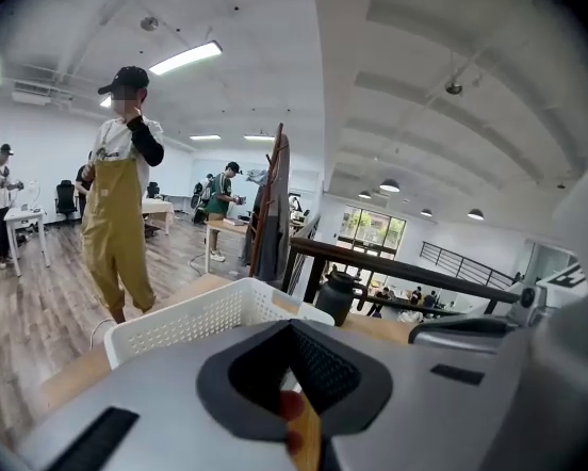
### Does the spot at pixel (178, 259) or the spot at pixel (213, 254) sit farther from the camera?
The spot at pixel (213, 254).

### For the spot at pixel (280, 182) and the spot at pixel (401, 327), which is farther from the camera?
The spot at pixel (280, 182).

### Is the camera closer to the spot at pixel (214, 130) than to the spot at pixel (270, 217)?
No.

